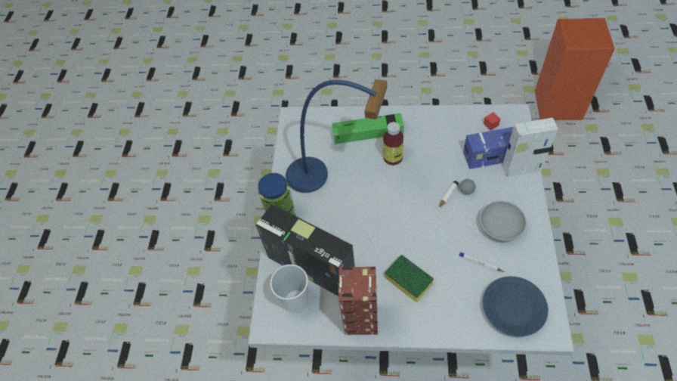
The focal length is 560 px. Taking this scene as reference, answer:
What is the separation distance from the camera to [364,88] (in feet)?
3.691

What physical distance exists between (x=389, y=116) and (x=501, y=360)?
1023 mm

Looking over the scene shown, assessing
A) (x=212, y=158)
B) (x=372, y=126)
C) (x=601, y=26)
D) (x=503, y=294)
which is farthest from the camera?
(x=212, y=158)

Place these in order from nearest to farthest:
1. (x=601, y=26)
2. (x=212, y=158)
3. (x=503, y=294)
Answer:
1. (x=503, y=294)
2. (x=601, y=26)
3. (x=212, y=158)

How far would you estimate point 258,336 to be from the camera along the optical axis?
1.245 meters

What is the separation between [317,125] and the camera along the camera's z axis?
61.71 inches

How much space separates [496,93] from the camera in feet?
8.704

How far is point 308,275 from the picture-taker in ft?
4.209

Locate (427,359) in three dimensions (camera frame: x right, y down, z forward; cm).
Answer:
(31.8, 60.4, 199.3)

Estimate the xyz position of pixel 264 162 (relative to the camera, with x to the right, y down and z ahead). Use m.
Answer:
(-0.334, -0.125, 2.525)

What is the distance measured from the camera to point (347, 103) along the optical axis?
8.813 feet

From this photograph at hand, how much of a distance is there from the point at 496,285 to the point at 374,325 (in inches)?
11.71

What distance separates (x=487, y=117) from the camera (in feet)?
4.923

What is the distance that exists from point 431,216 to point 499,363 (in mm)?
871

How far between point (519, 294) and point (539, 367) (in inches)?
33.59

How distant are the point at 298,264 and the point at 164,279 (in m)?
1.169

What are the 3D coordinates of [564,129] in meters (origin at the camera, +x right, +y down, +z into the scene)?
(1.019, -0.274, 2.507)

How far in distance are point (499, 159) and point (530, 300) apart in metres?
0.379

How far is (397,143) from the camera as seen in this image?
4.586 feet

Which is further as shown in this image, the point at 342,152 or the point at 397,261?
the point at 342,152

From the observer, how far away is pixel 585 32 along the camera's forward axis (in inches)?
87.60

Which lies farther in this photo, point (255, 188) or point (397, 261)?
point (255, 188)
